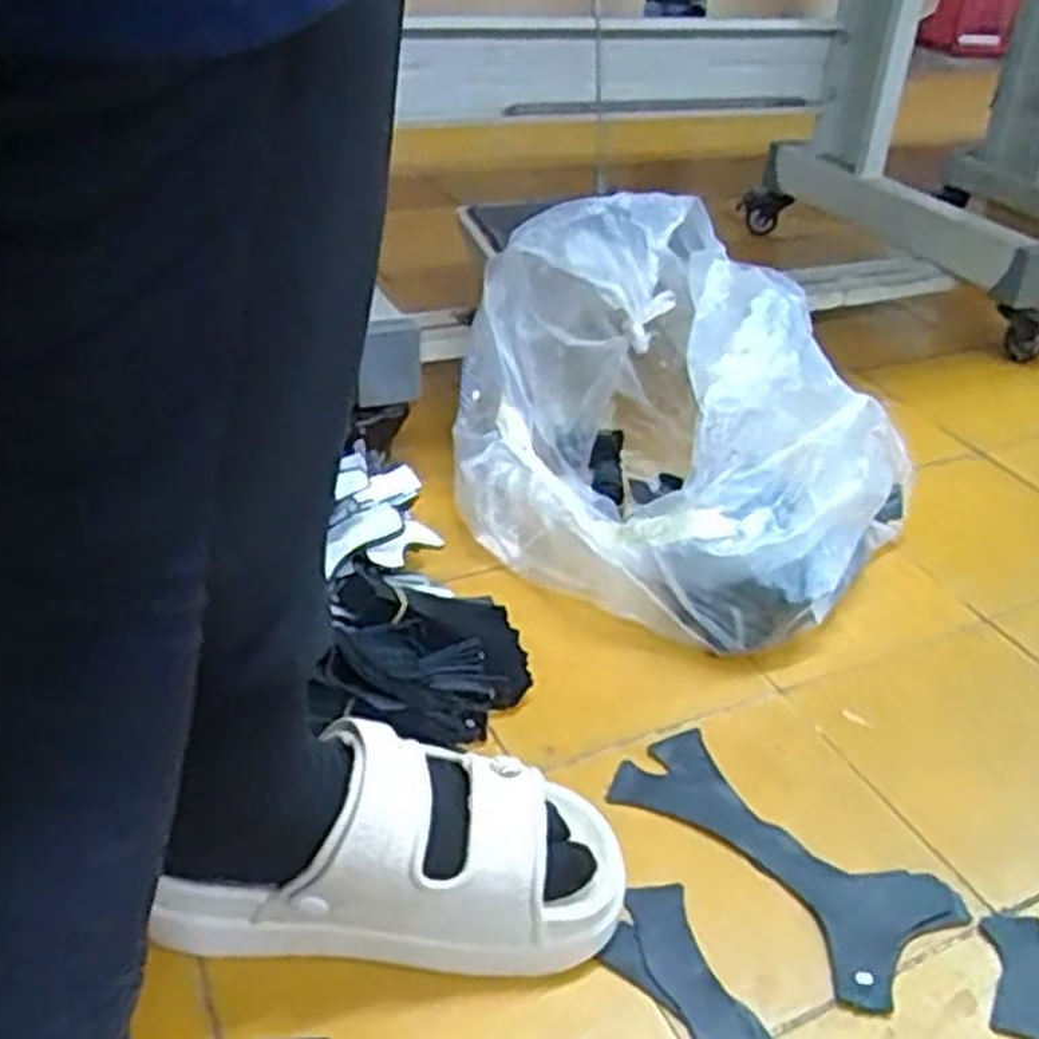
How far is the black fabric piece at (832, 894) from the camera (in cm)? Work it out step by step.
Opposite edges: (620, 764), (892, 1003)
True size: about 21.3 cm
Size in the image = sqrt((892 - 620)^2 + (1003 - 764)^2) = 362 px
Focal length: about 1050 px
Distance from the camera = focal length * true size / size in the image = 1050 * 21.3 / 362 = 61.8 cm
